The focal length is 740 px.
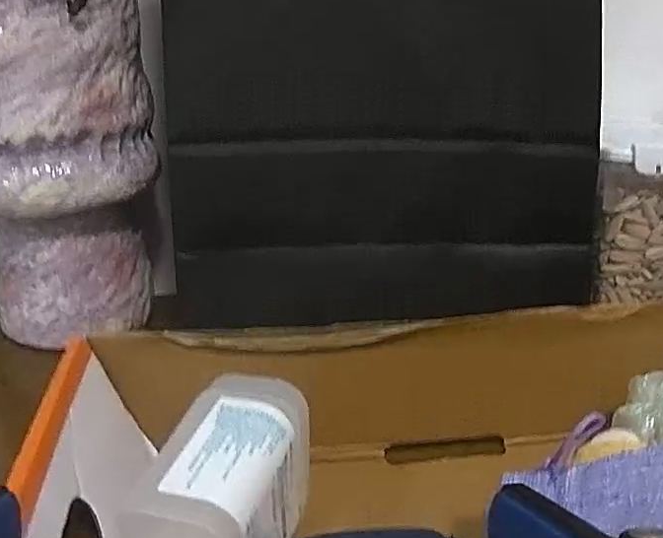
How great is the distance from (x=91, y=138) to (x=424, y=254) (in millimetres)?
207

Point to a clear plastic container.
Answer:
(224,508)

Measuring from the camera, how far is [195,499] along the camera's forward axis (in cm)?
21.2

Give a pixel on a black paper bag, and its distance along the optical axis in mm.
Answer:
[382,75], 407 mm

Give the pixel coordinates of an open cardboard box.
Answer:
(421,380)

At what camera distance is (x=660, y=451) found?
0.230 meters

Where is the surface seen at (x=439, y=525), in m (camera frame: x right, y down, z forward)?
(0.047, 0.106, 0.293)

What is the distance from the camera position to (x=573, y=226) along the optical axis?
434mm

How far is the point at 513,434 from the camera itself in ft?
1.134

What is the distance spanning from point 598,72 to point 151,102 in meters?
0.274

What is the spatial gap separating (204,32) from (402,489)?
0.862ft

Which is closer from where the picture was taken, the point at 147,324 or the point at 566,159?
the point at 566,159

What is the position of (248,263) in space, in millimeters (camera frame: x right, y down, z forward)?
(-49, -3, 434)

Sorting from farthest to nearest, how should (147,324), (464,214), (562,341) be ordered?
1. (147,324)
2. (464,214)
3. (562,341)

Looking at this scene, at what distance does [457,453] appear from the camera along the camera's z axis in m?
0.338

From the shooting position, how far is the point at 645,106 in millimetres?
531

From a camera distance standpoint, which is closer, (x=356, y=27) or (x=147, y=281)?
(x=356, y=27)

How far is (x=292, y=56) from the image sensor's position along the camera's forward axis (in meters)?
0.401

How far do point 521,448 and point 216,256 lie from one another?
20.6cm

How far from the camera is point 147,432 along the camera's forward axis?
0.321m
